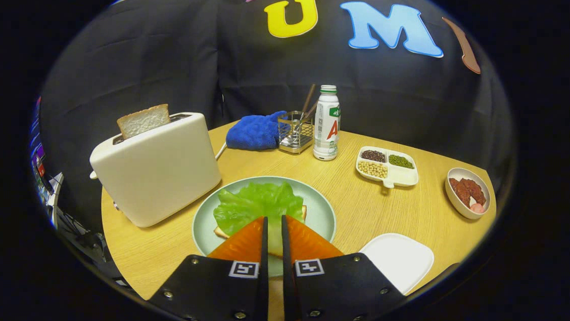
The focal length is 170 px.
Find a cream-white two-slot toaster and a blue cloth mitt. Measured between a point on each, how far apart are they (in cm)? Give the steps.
Cream-white two-slot toaster: at (156, 167), depth ≈ 20.2 cm
Blue cloth mitt: at (252, 135), depth ≈ 46.2 cm
Difference in the image plane ≈ 14.1 cm
Depth difference = 46.2 - 20.2 = 26.0 cm
Straight-line distance = √(difference in the image plane² + depth difference²) = √(14.1² + 26.0²) = 29.6 cm
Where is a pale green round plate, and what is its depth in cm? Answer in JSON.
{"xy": [320, 215], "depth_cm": 22.0}
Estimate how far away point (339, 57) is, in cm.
47.2
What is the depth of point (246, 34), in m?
0.651
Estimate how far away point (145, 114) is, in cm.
23.1
